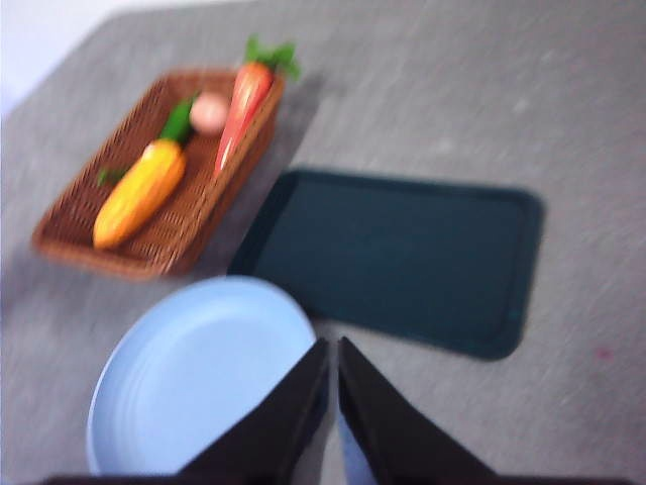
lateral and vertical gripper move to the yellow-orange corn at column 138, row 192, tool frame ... 20.7 cm to the left, 5.7 cm down.
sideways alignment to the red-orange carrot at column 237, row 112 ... 10.2 cm to the left.
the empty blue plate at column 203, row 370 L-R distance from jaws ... 11.1 cm to the left.
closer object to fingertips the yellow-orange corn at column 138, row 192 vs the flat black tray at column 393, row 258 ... The flat black tray.
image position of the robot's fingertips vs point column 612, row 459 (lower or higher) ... Higher.
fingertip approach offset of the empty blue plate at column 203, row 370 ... 22.5 cm.
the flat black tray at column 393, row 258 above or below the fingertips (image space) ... Above.
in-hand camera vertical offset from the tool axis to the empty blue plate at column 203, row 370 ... 17.6 cm down.
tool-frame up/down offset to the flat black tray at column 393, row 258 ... 8.9 cm down.
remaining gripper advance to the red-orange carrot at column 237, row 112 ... 41.2 cm.
